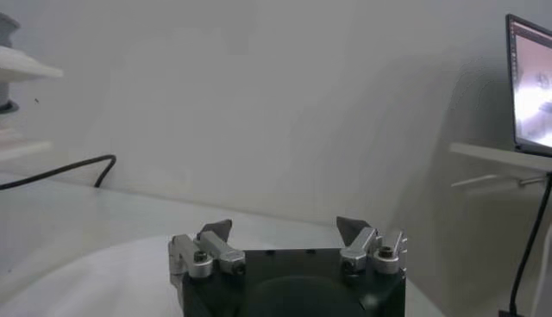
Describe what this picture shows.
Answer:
A black and silver gripper points across a white surface towards a plain pale wall, with a cable on the left and a lit screen on a shelf or stand to the right.
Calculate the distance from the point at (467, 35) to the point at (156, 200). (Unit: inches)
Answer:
around 27.6 in
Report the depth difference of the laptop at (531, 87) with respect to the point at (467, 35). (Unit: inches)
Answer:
around -3.3 in
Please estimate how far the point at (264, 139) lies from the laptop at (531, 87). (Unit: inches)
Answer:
around 19.3 in
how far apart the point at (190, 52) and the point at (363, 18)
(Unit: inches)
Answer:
around 12.8 in
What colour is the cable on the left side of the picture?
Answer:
The cable on the left is black.
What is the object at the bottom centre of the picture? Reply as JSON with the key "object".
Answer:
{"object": "robot gripper"}
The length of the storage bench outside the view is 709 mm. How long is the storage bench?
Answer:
709 mm
